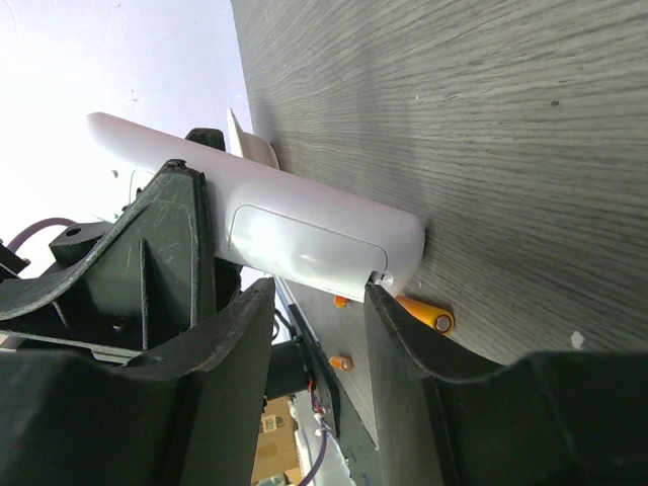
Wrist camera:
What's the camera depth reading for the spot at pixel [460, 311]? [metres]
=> roughly 0.148 m
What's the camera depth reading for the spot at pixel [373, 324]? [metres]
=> roughly 0.121 m
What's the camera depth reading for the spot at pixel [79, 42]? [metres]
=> roughly 0.564 m
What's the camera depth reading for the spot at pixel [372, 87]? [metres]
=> roughly 0.180 m
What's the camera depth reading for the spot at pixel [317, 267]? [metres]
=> roughly 0.152 m
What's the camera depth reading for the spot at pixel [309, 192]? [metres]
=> roughly 0.152 m
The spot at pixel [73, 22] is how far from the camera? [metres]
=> roughly 0.555 m
